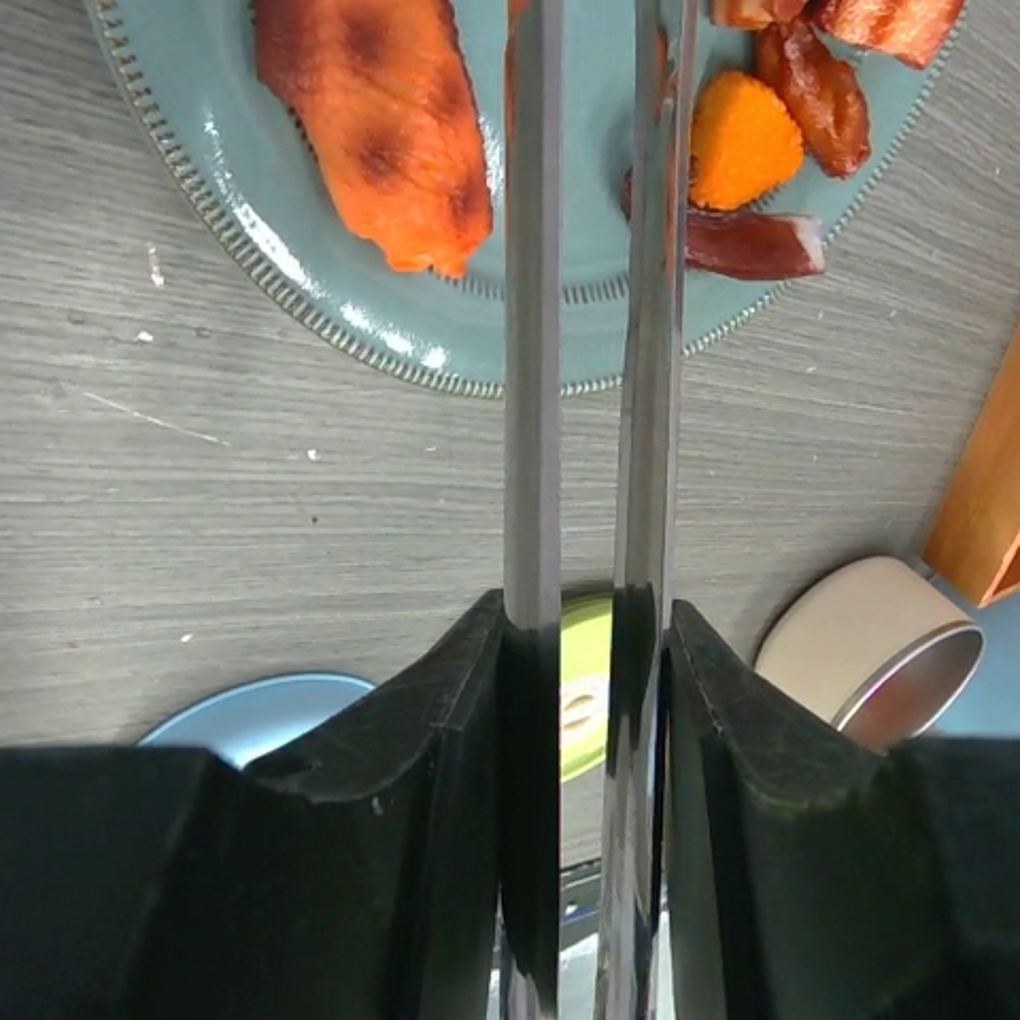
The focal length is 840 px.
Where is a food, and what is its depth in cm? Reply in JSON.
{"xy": [746, 137], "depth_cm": 21.8}
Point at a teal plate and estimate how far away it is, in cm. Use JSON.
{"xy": [222, 132], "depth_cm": 15.8}
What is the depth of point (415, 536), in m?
0.28
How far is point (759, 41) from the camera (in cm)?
21.2
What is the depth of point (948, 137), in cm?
29.1
